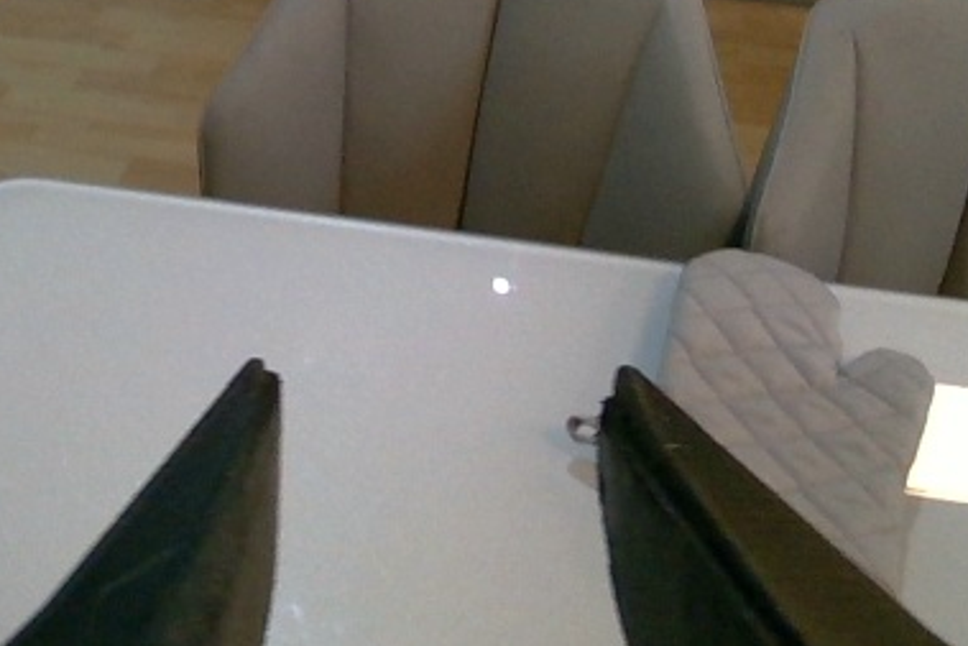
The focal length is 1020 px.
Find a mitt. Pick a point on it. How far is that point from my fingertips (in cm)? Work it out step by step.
Where the fingertips would meet: pixel (433, 395), depth ~ 10.2 cm
Mitt: pixel (793, 381), depth ~ 59.9 cm
Ahead = object depth - fingertip depth = 59.9 - 10.2 = 49.7 cm
Right of the fingertips ~ 25.6 cm
Down from the fingertips ~ 9.8 cm
Total distance = sqrt(ahead**2 + right**2 + down**2) = sqrt(49.7**2 + 25.6**2 + 9.8**2) = 56.8 cm
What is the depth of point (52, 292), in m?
0.686
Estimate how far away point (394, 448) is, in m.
0.583
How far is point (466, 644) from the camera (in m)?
0.473
